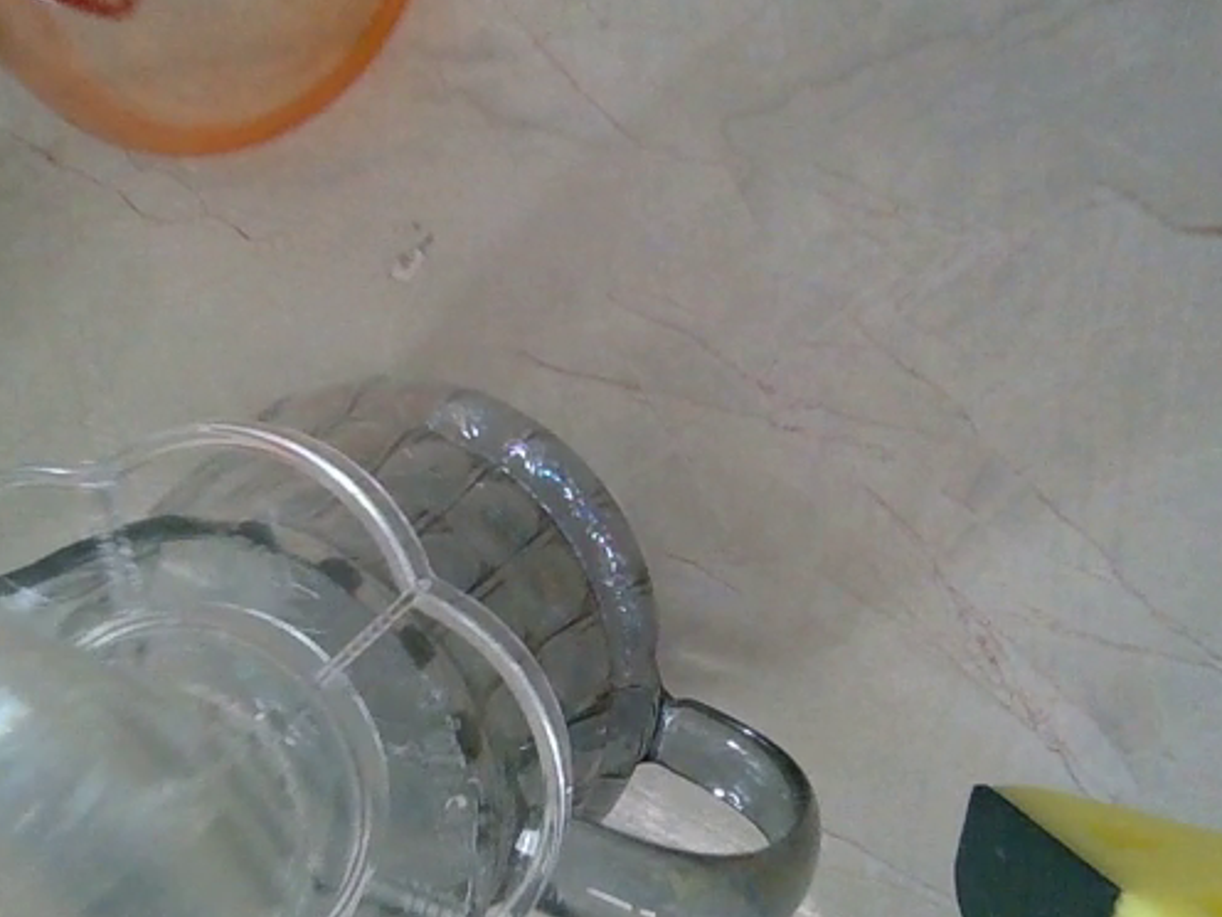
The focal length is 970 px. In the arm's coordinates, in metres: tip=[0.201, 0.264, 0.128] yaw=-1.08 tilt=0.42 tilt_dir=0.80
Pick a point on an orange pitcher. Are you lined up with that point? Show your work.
Orange pitcher: pixel (188, 13)
Going straight down, the gripper lands at: (620, 611)
Offset right in the picture: about -0.094 m
Offset up in the picture: about 0.130 m
Picture right, in the arm's axes = (cos(yaw), sin(yaw)) = (cos(-1.08), sin(-1.08)) = (0.471, -0.882)
Picture up, in the arm's axes = (-sin(yaw), cos(yaw)) = (0.882, 0.471)
Move = offset right * picture right + offset up * picture up = -0.094 * (0.471, -0.882) + 0.130 * (0.882, 0.471) = (0.070, 0.144) m
Target = tip + move = (0.201, 0.264) + (0.070, 0.144) = (0.271, 0.408) m
Length of the move = sqrt(0.070^2 + 0.144^2) = 0.160 m
Lined up (within 0.02 m)? 0.160 >= 0.02, so no
